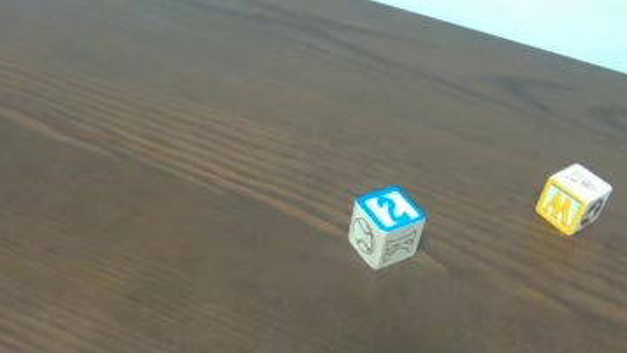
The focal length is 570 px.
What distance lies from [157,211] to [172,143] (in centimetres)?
6.6

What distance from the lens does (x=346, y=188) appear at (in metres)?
0.365

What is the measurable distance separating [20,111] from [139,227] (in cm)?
14.0

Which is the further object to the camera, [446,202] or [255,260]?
[446,202]

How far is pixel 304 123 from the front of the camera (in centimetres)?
41.8

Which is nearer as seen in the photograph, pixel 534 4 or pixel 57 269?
pixel 57 269

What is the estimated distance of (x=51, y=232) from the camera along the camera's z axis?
0.313 meters

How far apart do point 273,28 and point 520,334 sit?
0.357m

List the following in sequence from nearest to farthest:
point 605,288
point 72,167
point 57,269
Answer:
point 57,269
point 605,288
point 72,167

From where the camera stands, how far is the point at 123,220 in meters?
0.326

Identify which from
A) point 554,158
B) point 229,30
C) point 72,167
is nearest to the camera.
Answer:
point 72,167

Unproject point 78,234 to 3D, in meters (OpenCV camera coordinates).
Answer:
(-0.124, 0.031, 0.314)

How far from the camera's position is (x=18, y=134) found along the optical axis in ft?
1.230

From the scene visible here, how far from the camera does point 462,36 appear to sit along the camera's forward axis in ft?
1.867

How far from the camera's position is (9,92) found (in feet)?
1.345

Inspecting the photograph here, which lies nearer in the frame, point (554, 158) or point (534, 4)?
point (554, 158)

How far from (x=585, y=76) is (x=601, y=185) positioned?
0.756 ft

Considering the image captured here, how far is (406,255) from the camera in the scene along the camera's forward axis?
1.053 feet

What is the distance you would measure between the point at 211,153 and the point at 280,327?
5.64 inches

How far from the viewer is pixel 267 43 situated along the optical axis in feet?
1.673

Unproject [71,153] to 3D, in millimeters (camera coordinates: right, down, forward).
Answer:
(-147, -13, 366)

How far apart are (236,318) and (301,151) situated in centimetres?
14.4

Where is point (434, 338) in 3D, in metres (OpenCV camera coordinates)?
(0.061, 0.082, 0.280)
